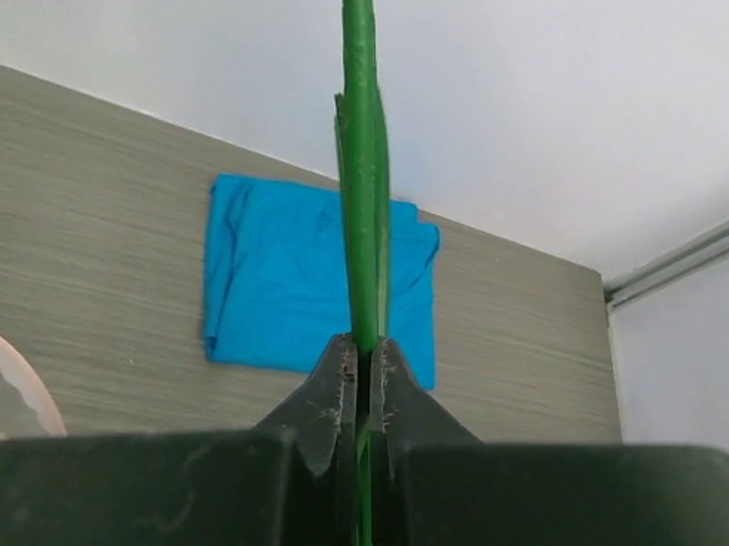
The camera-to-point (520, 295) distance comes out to 738 mm.
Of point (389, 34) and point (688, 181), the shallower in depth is point (389, 34).
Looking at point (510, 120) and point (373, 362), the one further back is point (510, 120).
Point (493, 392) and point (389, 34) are 396 mm apart.
